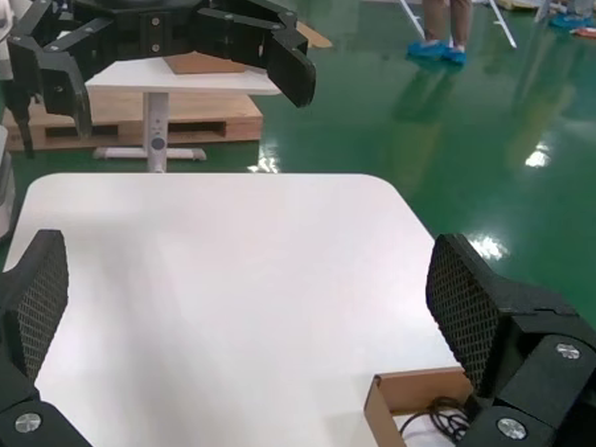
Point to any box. [386, 421]
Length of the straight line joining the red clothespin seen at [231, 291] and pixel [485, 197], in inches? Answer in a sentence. I'd need a view that shows the red clothespin, and this one doesn't.
